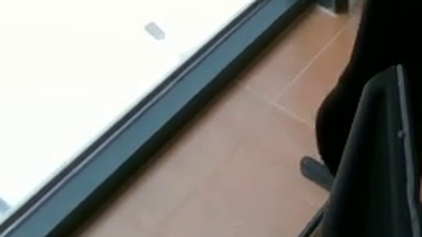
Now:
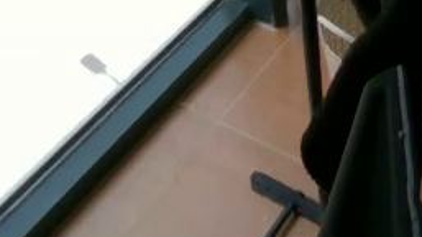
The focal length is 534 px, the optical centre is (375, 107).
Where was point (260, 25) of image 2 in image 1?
[320, 9]
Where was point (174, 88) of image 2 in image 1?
[233, 65]
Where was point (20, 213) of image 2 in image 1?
[82, 174]
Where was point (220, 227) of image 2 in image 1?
[267, 207]
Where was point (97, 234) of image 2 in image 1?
[151, 202]
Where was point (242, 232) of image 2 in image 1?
[288, 214]
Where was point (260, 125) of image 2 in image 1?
[313, 110]
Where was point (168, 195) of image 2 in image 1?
[220, 170]
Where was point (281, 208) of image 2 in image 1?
[328, 194]
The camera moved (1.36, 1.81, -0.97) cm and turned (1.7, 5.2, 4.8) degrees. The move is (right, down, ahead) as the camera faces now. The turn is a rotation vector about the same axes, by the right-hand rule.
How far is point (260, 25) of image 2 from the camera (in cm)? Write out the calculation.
In image 1: (320, 9)
Lens distortion: small
Without the rotation = (320, 9) rotated by (-1.7, -5.2, -4.8) degrees = (263, 31)
Parallax in y = 31 - 25 = 6 px, too small to triangulate
Depth by eye ≈ 161.2 cm
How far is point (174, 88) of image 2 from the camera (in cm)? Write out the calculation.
In image 1: (233, 65)
Lens distortion: small
Without the rotation = (233, 65) rotated by (-1.7, -5.2, -4.8) degrees = (178, 94)
Parallax in y = 94 - 88 = 6 px, too small to triangulate
Depth by eye ≈ 140.7 cm
